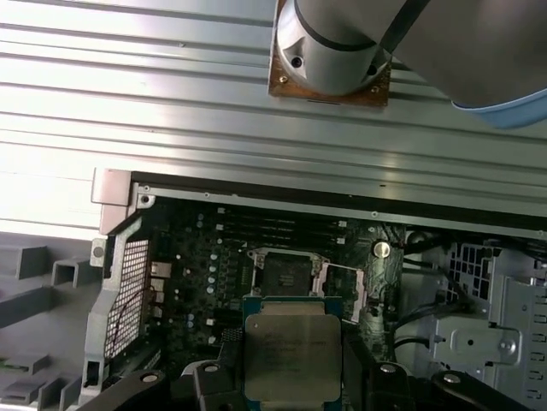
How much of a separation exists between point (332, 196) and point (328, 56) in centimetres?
17.8

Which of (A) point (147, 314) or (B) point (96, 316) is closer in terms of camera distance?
(B) point (96, 316)

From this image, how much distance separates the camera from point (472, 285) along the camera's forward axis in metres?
0.375

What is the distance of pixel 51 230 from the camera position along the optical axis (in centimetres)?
44.7

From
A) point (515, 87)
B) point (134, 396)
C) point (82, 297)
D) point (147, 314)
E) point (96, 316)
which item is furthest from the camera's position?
point (82, 297)

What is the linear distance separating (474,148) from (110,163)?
488 mm

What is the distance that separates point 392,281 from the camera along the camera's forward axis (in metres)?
0.422

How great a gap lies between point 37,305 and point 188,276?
0.620 ft

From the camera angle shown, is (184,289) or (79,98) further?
(79,98)

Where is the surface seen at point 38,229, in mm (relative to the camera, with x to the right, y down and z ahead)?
(-312, 27, 448)

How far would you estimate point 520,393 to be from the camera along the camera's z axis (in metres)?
0.339

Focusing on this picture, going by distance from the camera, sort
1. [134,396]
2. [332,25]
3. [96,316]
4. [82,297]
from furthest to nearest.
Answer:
[82,297] → [332,25] → [96,316] → [134,396]

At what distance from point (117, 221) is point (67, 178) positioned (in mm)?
231

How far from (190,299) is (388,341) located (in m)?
0.251

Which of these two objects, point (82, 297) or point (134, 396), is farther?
point (82, 297)

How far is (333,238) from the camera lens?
0.418m

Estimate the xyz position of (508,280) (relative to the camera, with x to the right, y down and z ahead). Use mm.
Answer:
(240, 72, 340)

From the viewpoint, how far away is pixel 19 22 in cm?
45.8

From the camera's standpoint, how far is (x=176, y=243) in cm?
42.3

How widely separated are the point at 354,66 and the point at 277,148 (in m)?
0.137

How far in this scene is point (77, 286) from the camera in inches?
15.76

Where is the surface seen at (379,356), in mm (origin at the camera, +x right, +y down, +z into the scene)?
(133, 183, 419)

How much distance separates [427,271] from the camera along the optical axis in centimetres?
43.7
